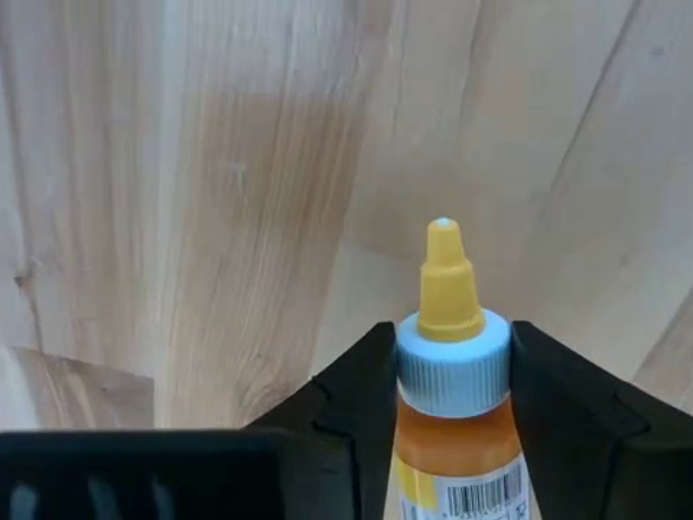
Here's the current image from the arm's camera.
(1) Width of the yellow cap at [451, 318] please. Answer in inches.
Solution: I'd estimate 0.4 inches.
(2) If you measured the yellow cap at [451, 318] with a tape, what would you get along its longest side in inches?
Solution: About 1.0 inches.
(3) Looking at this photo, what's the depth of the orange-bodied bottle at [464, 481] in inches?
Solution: 4.1 inches from the camera.
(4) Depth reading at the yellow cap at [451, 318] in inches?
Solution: 3.9 inches from the camera.
